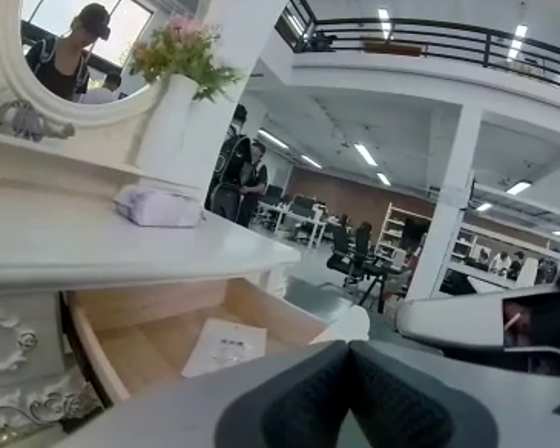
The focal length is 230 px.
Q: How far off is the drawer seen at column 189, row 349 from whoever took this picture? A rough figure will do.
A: Depth: 34 cm.
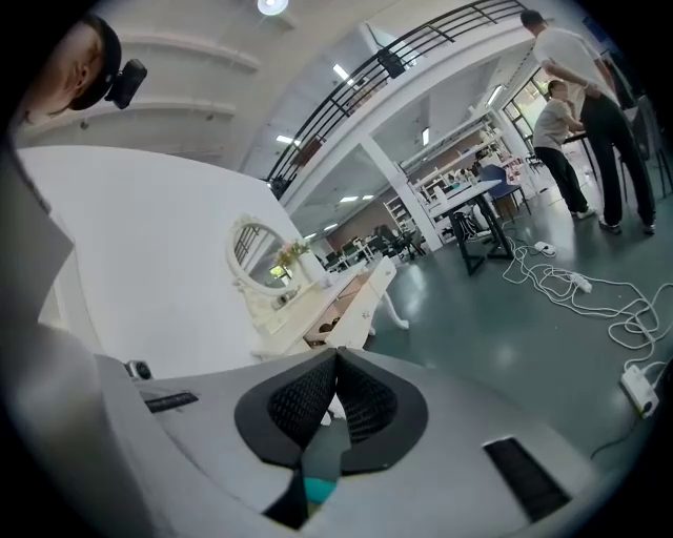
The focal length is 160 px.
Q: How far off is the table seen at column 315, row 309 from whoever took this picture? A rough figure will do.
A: Depth: 80 cm.
